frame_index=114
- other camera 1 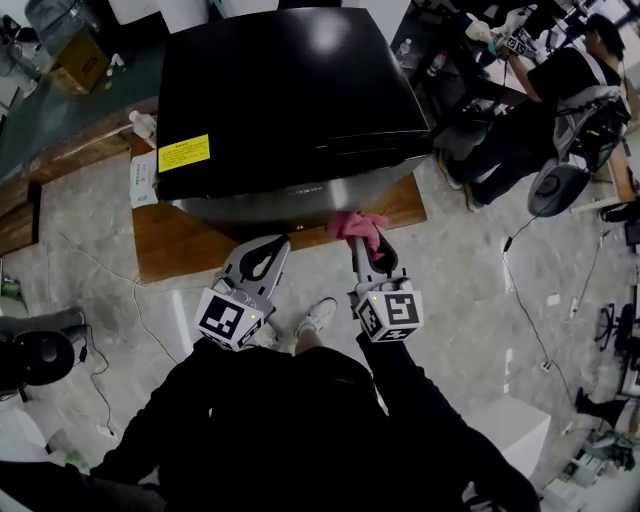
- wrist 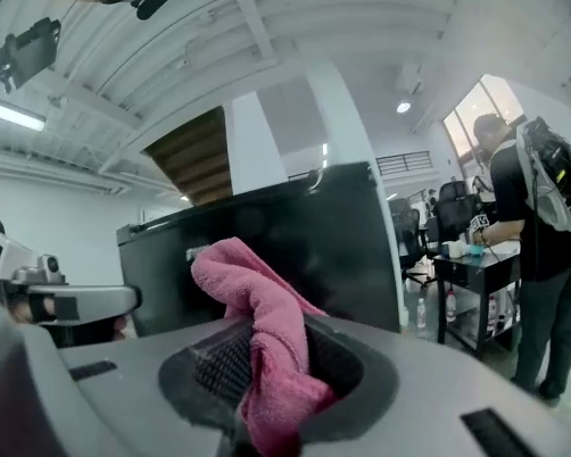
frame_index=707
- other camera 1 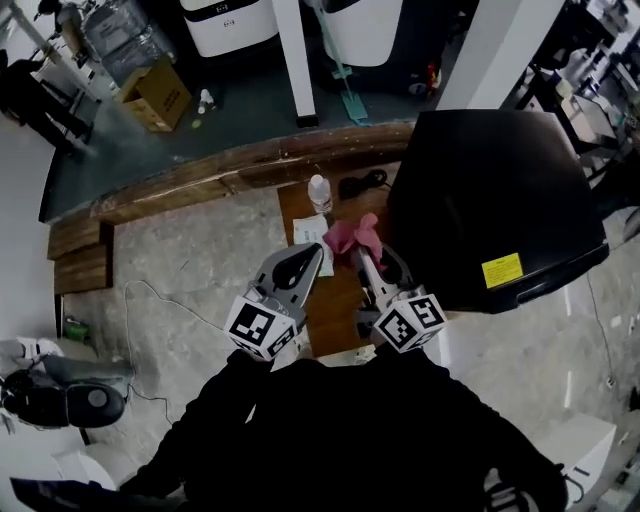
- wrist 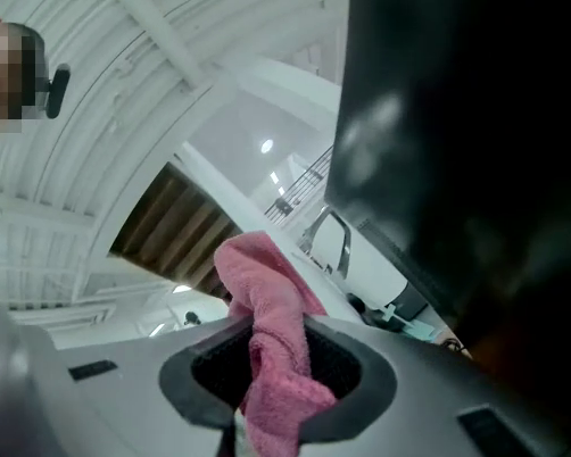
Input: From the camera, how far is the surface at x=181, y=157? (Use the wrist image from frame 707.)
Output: It's roughly 4.4 ft from the lens.
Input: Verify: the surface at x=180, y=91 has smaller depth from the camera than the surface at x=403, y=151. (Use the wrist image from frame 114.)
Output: yes
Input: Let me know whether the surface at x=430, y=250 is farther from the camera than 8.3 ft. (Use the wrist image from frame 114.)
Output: no
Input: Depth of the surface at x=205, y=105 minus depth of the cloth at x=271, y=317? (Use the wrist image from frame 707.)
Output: The surface at x=205, y=105 is farther by 3.8 ft.
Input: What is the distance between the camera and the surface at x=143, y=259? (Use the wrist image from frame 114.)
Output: 0.7 ft or so.
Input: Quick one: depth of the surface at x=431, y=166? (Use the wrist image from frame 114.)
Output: 17.8 ft, roughly.
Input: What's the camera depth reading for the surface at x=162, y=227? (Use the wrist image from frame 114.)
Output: Around 0.7 ft.
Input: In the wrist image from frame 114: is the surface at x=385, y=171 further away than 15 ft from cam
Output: yes
